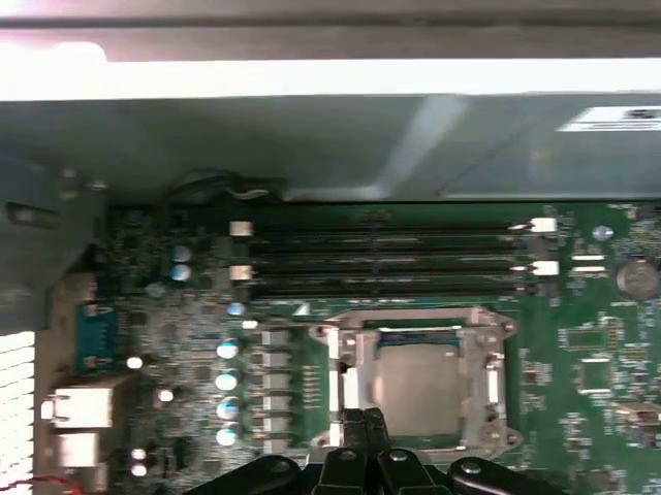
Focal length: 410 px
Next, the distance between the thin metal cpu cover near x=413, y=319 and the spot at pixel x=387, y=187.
6.7 centimetres
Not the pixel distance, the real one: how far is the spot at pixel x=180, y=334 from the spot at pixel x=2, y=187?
10.8 centimetres
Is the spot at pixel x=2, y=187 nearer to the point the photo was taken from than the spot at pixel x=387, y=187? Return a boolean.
true
